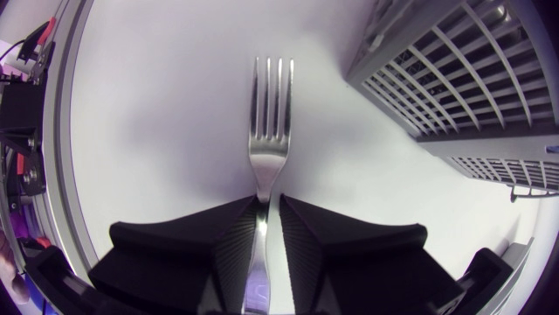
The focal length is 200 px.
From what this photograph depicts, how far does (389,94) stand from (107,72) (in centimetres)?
21.4

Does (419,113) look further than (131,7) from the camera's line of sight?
No

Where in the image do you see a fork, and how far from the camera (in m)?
(269,151), 0.114 m

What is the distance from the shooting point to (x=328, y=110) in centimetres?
11.5

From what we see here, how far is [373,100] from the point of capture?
4.27 inches

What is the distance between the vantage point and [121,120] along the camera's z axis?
0.394 feet

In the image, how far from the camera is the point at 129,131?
4.71 inches

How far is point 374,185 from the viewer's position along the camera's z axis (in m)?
0.114

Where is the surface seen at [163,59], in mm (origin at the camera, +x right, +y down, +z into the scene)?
(-78, -64, 119)

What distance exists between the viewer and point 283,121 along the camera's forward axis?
11.5cm

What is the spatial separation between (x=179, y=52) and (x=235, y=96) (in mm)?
56

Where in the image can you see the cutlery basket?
(472, 79)

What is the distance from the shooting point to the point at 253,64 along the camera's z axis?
117 mm

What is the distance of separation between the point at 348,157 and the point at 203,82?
103 mm

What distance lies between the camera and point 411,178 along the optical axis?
0.113 meters

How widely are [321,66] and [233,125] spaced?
2.61 inches

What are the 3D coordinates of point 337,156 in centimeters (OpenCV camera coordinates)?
(4.0, 0.5, 11.5)

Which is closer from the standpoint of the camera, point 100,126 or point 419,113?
point 419,113
